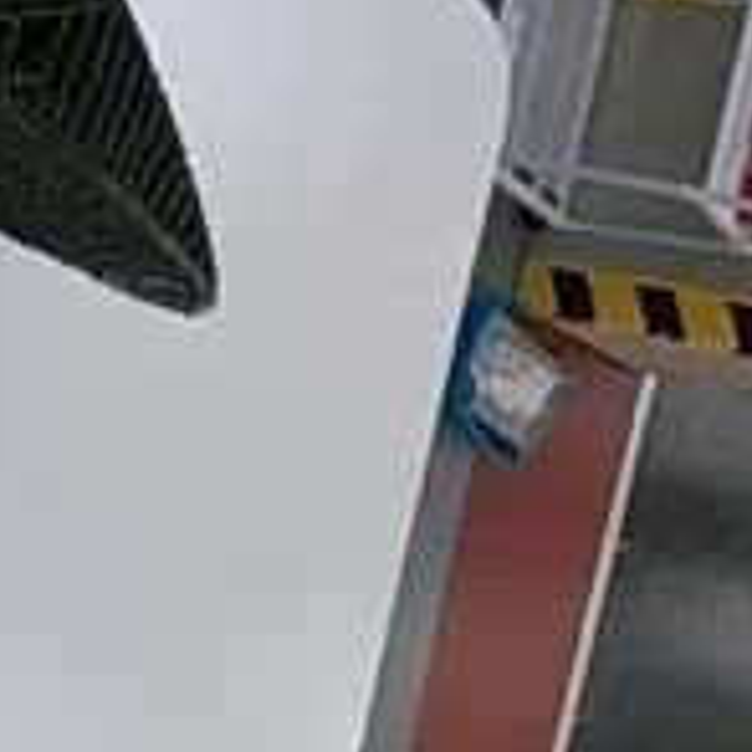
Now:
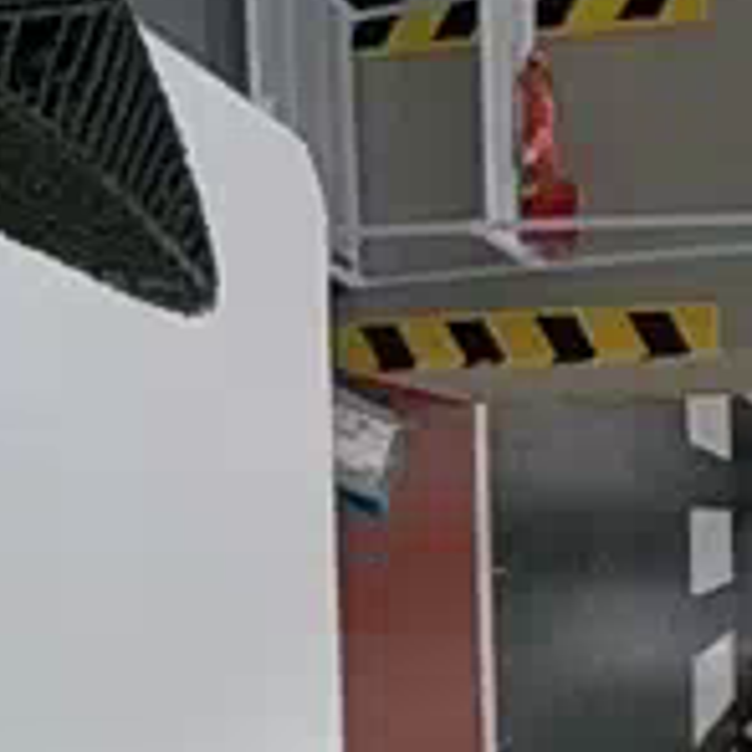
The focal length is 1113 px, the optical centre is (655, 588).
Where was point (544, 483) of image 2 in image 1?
[693, 470]
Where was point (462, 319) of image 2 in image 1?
[654, 286]
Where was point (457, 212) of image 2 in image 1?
[678, 173]
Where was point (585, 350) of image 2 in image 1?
out of view
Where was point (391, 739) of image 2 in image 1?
[470, 686]
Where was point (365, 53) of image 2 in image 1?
out of view
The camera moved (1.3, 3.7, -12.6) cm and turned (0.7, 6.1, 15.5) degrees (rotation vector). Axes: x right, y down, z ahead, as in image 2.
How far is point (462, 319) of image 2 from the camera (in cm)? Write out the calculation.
Same point in image 1: (654, 286)
Lens distortion: small
Without the rotation = (654, 286) rotated by (-0.7, -6.1, -15.5) degrees = (457, 325)
Disparity in y = 325 - 319 = 6 px, too small to triangulate
Depth ≈ 221.6 cm
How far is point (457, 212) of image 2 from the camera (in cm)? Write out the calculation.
Same point in image 1: (678, 173)
Lens distortion: small
Without the rotation = (678, 173) rotated by (-0.7, -6.1, -15.5) degrees = (450, 210)
Disparity in x = 450 - 457 = -7 px, too small to triangulate
Depth ≈ 221.5 cm
